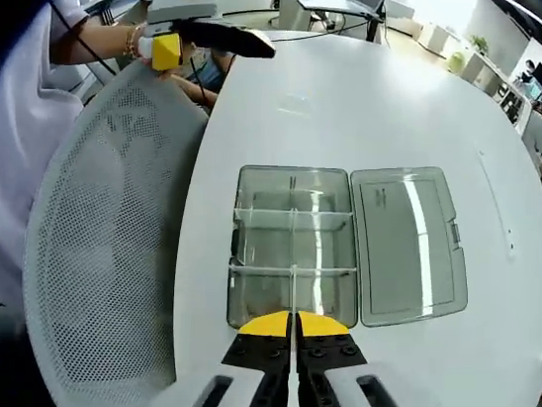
### I want the depth gap: how far behind the spot at pixel (454, 224) is the spot at pixel (190, 134)? Answer in a sentence.
With the spot at pixel (454, 224) set to zero depth, the spot at pixel (190, 134) sits at 5.8 inches.

### I want to know how far the white desk seen at (369, 97) is from the camera. Answer in a sentence.
The range from the camera to the white desk seen at (369, 97) is 13.8 inches.

### What is the distance between the camera and the spot at pixel (231, 264)? Answer in a sentence.
Measured from the camera, the spot at pixel (231, 264) is 7.0 inches away.

### Does the camera see the spot at pixel (260, 147) at a greater distance than the spot at pixel (434, 274)?
Yep.

